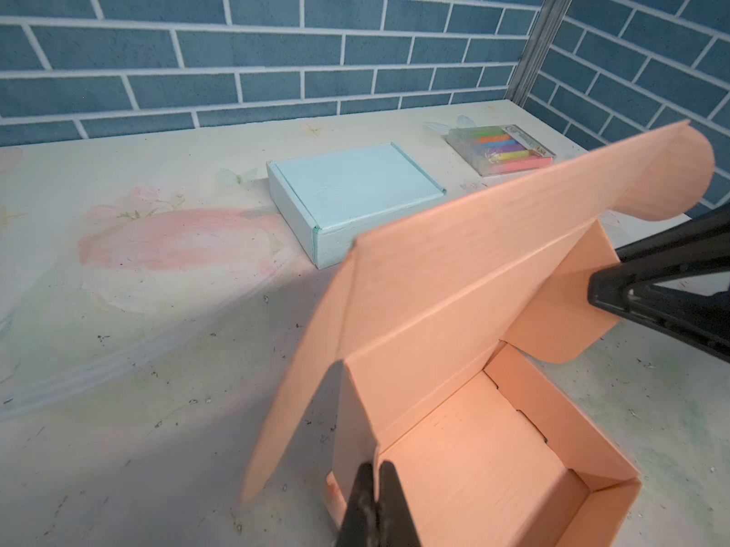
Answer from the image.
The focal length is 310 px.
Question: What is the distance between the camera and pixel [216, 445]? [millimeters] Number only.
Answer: 187

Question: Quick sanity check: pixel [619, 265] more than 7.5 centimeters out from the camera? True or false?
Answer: True

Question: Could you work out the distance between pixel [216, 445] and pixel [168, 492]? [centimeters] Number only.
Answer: 3.1

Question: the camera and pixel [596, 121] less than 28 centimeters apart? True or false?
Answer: False

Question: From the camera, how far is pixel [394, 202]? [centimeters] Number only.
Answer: 30.3

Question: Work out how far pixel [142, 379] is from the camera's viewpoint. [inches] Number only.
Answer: 8.2

